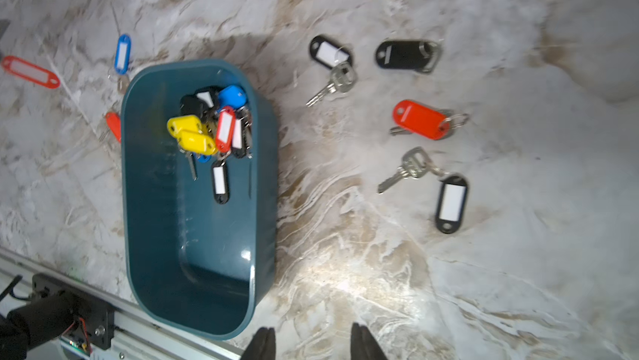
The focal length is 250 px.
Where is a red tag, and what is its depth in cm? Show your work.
Position in the image: (424, 121)
Opposite edges: (393, 109), (449, 131)
Apparent size = √((449 − 393)² + (131 − 109)²) = 60 px
True size ≈ 5.1 cm
Depth = focal length × true size ÷ apparent size = 250 × 5.1 ÷ 60 = 21.2 cm
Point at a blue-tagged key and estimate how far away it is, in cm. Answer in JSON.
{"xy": [125, 42], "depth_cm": 33.5}
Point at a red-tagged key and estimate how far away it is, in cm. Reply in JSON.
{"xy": [225, 124], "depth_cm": 27.9}
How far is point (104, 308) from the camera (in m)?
0.388
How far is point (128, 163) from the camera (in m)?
0.269
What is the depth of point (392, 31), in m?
0.229
